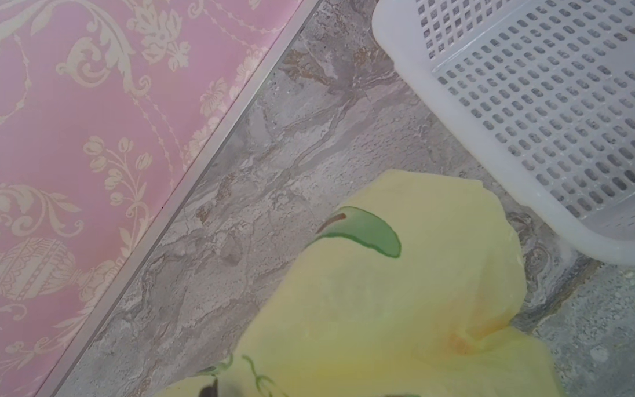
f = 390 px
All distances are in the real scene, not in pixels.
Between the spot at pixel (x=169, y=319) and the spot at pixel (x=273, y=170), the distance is 21.0 cm.
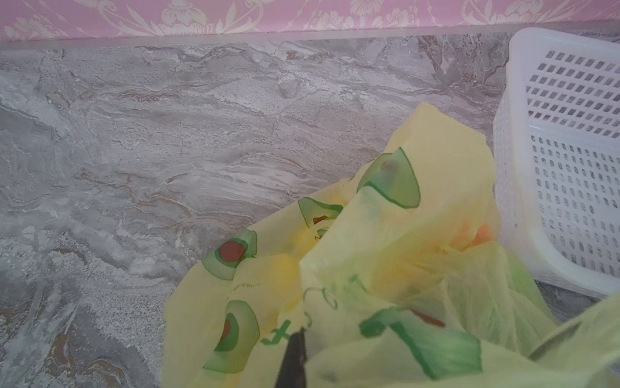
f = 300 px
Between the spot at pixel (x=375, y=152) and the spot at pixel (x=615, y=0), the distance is 53.6 cm.
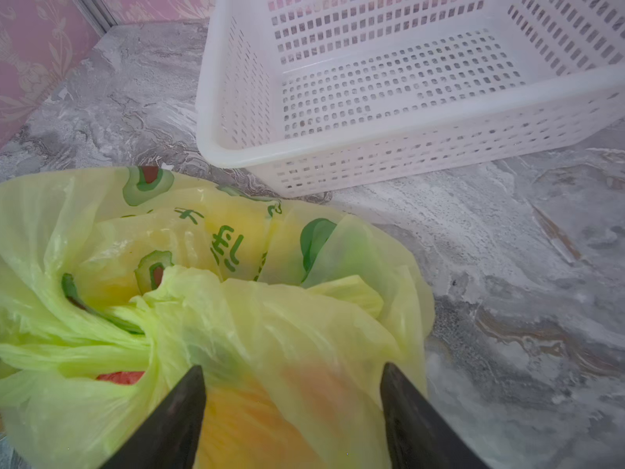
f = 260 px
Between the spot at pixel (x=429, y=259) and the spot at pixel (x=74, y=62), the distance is 81.9 cm.
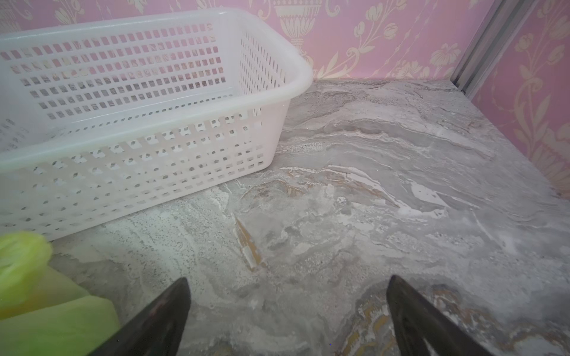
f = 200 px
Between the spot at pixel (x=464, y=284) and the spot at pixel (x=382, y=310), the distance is 7.1 cm.
